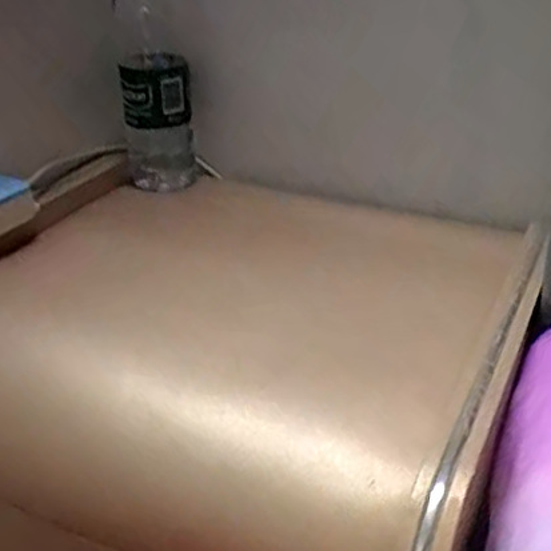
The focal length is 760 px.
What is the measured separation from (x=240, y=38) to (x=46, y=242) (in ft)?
0.823

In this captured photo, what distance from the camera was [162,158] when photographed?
699 millimetres

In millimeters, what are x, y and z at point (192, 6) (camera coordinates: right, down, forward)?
(-70, -227, 648)

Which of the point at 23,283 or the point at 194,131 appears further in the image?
the point at 194,131

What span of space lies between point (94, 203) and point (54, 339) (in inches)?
5.28

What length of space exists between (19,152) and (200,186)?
0.197 meters

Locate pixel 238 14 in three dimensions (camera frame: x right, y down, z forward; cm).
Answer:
(-3.3, -22.8, 66.9)

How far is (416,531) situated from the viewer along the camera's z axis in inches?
13.74

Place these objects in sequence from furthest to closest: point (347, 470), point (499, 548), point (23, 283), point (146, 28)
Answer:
point (146, 28) > point (23, 283) > point (347, 470) > point (499, 548)

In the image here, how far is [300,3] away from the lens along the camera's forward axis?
0.685 metres

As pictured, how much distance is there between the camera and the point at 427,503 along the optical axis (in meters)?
0.354

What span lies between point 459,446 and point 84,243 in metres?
0.393

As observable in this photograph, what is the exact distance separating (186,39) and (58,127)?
250 mm

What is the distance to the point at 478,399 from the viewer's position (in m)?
0.409

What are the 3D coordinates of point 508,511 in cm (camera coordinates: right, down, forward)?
(11.8, 11.9, 37.9)

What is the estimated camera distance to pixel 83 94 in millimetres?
847

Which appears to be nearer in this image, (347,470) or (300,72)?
(347,470)

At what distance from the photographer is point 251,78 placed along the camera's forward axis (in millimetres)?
708

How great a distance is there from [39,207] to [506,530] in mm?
433

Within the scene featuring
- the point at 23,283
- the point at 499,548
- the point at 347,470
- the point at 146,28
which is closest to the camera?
the point at 499,548

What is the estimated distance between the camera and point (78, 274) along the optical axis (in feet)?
2.099

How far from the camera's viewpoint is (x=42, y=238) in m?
0.616

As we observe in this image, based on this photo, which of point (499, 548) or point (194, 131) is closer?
point (499, 548)
